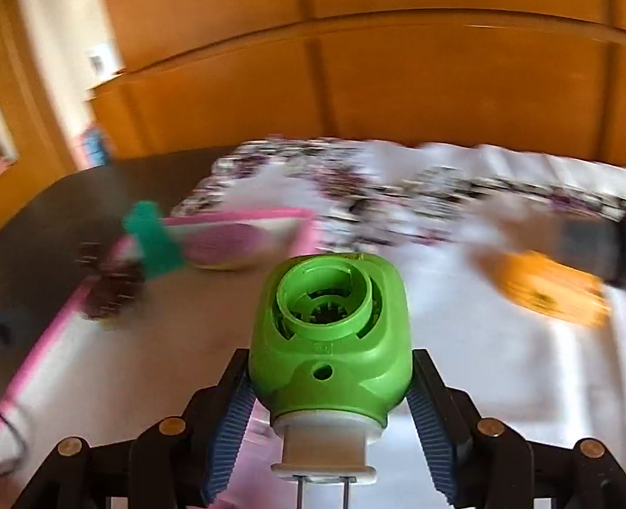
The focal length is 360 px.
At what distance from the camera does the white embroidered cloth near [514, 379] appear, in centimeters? 16.5 centimeters from the camera.
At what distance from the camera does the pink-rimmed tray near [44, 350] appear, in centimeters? 22.2 centimeters from the camera.
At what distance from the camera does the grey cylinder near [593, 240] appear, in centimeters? 18.2 centimeters from the camera.
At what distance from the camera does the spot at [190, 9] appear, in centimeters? 43.1 centimeters from the camera.
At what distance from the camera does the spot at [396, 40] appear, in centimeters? 37.8 centimeters from the camera.
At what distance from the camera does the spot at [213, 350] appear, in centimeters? 22.1 centimeters from the camera.
